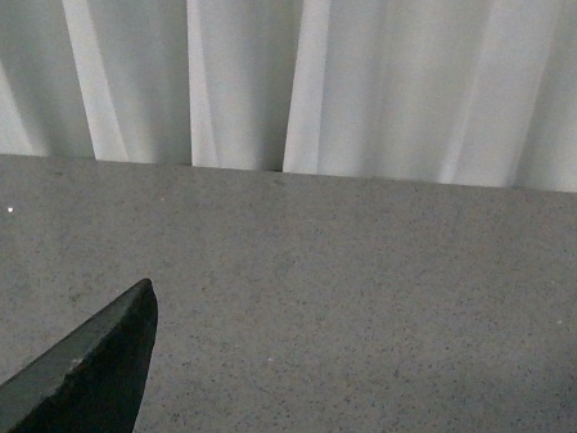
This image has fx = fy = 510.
**Which of point 82,275 or point 357,167 is the shorter distance from the camera?**
point 82,275

**Estimate the camera's range to point 203,226. Measure in centimeters. A rough figure will do. Digits only.**
57

**At what distance from the camera does point 363,118 appear (centimeters)? A rough figure will do. Digits only.**
61

**From this vantage point, how far off is point 509,261 (centimeters)? A rough figure will do. Digits only.**
52

**Of the two, point 4,393 and point 437,364, which one is farther back?**
point 437,364

